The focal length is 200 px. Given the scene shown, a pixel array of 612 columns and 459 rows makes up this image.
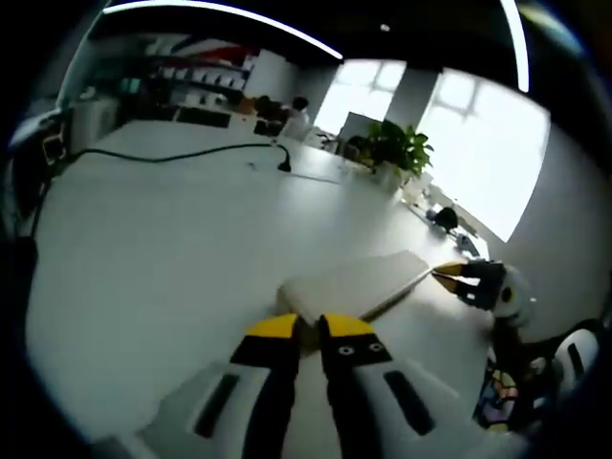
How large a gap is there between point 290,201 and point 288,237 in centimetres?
11.8

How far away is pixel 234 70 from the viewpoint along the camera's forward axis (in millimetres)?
3254

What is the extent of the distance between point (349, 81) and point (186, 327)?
427.4cm

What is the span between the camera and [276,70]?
3753 millimetres

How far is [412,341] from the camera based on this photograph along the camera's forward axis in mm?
167

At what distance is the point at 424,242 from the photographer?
0.468 metres

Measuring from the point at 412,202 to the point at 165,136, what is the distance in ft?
3.340

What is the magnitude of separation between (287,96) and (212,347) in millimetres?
5412

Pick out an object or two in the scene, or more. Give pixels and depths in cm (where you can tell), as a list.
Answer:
- black cable [173, 157]
- seated person [296, 115]: 247.5 cm
- white table [163, 249]: 15.1 cm
- potted plant [394, 148]: 88.5 cm

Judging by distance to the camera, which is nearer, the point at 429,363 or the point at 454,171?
the point at 429,363

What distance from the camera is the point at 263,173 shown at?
0.434m

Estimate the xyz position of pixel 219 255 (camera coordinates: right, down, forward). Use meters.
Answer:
(-0.090, 0.029, 0.179)

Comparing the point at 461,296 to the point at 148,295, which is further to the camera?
the point at 461,296

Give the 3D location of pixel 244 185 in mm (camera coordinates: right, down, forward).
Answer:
(-121, -71, 339)

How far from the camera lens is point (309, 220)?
31.8 cm

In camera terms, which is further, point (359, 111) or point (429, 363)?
point (359, 111)

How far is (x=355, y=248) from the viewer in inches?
11.68

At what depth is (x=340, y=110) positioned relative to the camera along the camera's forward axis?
3366 mm
